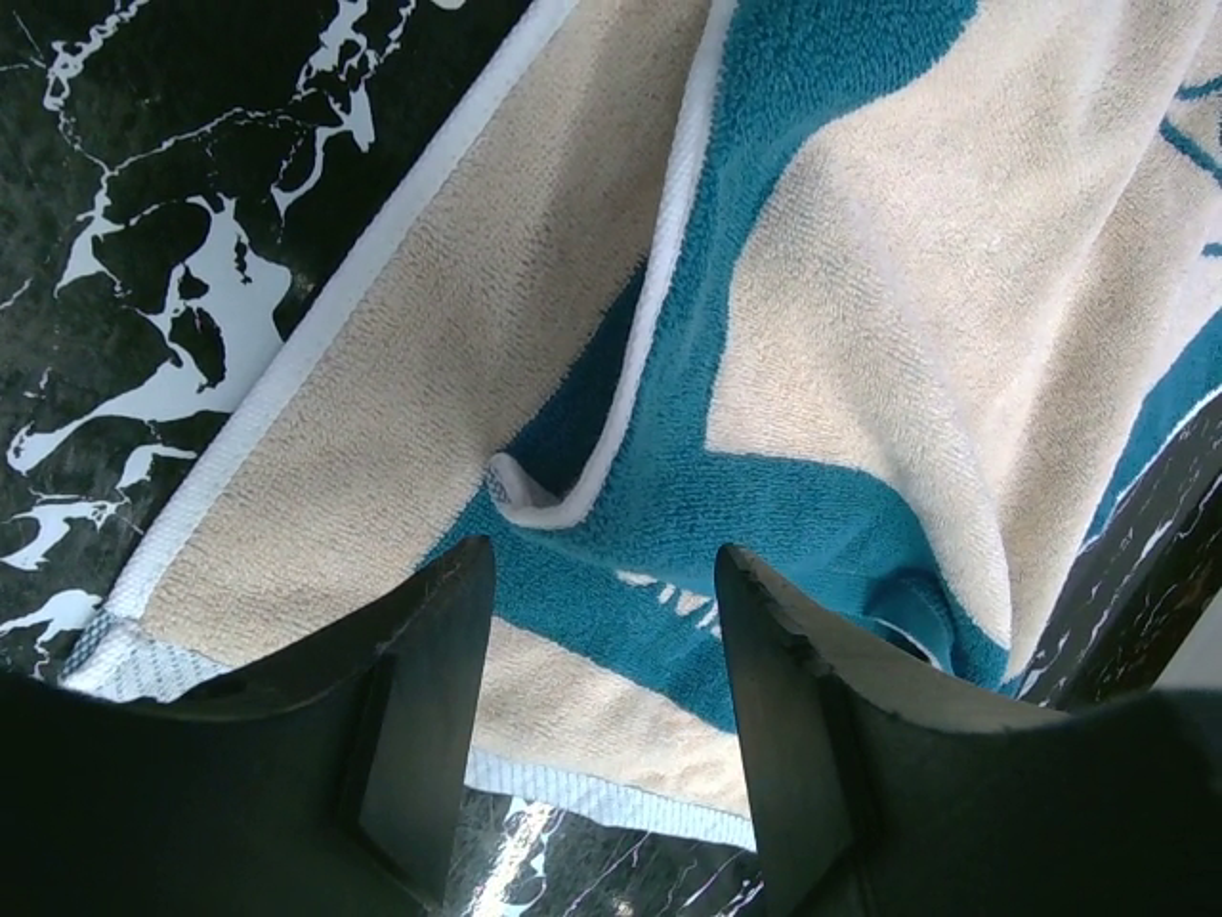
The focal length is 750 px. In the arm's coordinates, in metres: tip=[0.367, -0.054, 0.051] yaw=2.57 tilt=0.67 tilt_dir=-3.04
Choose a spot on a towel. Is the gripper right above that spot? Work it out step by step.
Towel: pixel (837, 287)
Going straight down, the gripper lands at: (559, 518)
Offset right in the picture ≈ 0.081 m
Offset up in the picture ≈ 0.041 m
Picture right, in the arm's axes = (cos(yaw), sin(yaw)) = (cos(2.57), sin(2.57)) = (-0.841, 0.541)
Picture up, in the arm's axes = (-sin(yaw), cos(yaw)) = (-0.541, -0.841)
Move = offset right × picture right + offset up × picture up = 0.081 × (-0.841, 0.541) + 0.041 × (-0.541, -0.841) = (-0.090, 0.009) m
Goal = tip + move = (0.367, -0.054) + (-0.090, 0.009) = (0.277, -0.045) m
Length of the move = √((-0.090)² + 0.009²) = 0.090 m
Lined up (within 0.02 m)? 0.090 ≥ 0.02, so no
